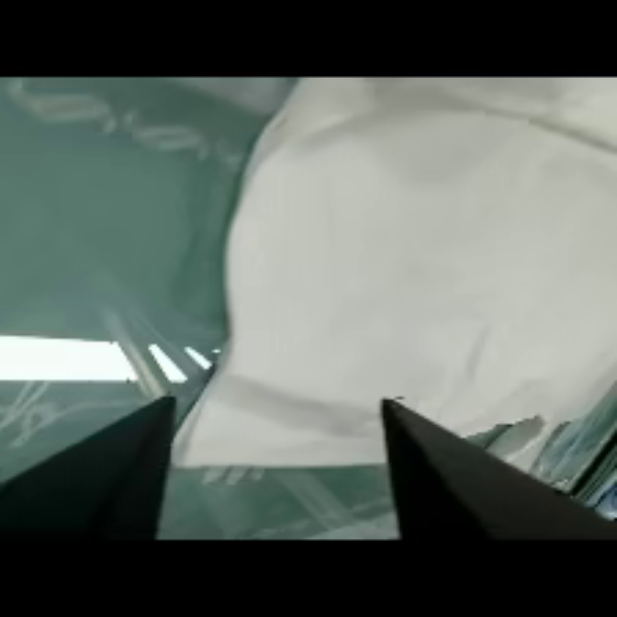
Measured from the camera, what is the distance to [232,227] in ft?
0.832

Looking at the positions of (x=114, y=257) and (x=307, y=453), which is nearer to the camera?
(x=114, y=257)

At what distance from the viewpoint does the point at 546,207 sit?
0.416 meters

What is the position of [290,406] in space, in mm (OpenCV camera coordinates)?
(2, 46, 349)

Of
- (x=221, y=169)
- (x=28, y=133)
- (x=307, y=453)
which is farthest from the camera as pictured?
(x=307, y=453)

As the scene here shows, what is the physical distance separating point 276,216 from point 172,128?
0.213 feet

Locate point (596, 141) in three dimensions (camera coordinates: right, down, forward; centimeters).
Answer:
(19.5, -11.2, 41.7)

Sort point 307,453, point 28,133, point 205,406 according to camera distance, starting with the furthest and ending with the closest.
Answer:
point 307,453, point 205,406, point 28,133

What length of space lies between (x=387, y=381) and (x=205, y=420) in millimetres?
138

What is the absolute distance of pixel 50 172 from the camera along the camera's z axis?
19.5 centimetres

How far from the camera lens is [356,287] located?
1.077 feet

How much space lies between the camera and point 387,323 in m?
0.365

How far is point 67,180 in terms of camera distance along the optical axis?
7.86 inches

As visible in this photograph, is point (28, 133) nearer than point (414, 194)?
Yes

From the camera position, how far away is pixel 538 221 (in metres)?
0.419

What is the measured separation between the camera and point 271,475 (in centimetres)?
37.8

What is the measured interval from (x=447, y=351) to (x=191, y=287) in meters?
0.230

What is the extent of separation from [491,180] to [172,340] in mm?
201

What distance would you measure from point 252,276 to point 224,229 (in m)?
0.030

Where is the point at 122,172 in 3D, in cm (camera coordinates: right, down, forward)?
(-5.2, -4.7, 21.0)

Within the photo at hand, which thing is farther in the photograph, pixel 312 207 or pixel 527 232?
pixel 527 232

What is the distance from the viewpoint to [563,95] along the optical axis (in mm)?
361

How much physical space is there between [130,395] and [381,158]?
5.81 inches
